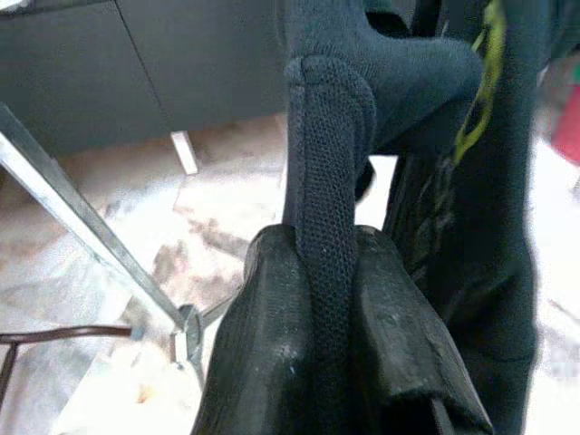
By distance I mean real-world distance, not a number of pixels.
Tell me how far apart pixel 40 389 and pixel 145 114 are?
648 mm

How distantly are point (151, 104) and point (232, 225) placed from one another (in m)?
0.363

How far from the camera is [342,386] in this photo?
64 millimetres

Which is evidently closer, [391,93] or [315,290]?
[315,290]

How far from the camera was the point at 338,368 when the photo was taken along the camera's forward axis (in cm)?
6.5

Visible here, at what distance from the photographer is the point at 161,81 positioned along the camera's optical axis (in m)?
0.828

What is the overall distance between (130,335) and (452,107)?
878 millimetres

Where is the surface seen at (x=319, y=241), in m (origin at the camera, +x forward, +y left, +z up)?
(0.070, -0.005, -0.005)

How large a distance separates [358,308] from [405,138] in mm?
72

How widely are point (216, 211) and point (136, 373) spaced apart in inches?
17.96

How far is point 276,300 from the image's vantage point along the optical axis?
0.197 feet

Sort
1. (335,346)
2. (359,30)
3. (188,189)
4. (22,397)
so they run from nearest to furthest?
(335,346) < (359,30) < (22,397) < (188,189)

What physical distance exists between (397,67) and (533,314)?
122mm

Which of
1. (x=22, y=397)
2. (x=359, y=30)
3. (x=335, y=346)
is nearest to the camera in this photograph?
(x=335, y=346)

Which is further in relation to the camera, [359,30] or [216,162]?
[216,162]

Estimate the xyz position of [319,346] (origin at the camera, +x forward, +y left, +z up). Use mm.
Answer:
(65, -5, -23)

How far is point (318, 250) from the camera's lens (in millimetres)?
70

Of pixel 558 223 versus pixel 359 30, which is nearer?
pixel 359 30

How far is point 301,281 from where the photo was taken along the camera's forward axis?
0.213 feet

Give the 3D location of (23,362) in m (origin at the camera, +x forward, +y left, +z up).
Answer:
(0.811, 0.605, -0.328)

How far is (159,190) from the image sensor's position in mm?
1121

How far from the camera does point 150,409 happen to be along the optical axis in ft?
2.369

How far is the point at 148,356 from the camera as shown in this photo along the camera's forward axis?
2.593 feet
